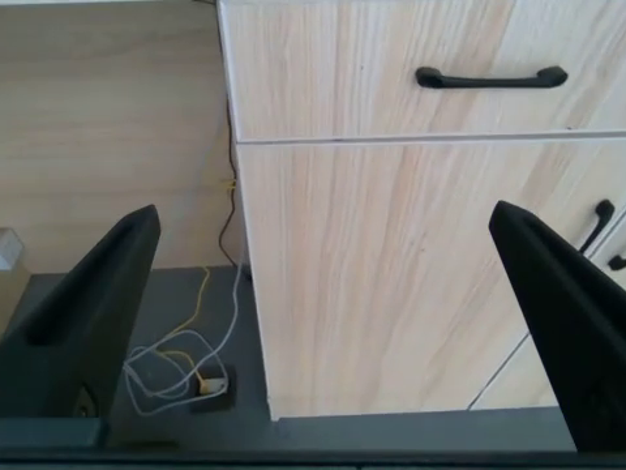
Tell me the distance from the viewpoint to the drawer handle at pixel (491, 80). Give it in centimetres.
It's roughly 36.2 cm from the lens.

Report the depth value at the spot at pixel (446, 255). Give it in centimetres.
That's 57.2 cm.

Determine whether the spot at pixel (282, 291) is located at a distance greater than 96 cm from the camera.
no

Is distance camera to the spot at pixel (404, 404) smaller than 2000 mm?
yes

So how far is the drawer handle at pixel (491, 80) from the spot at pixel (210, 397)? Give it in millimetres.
About 1023 mm, straight-line.

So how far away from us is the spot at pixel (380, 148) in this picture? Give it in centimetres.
I'd estimate 42.1 cm.

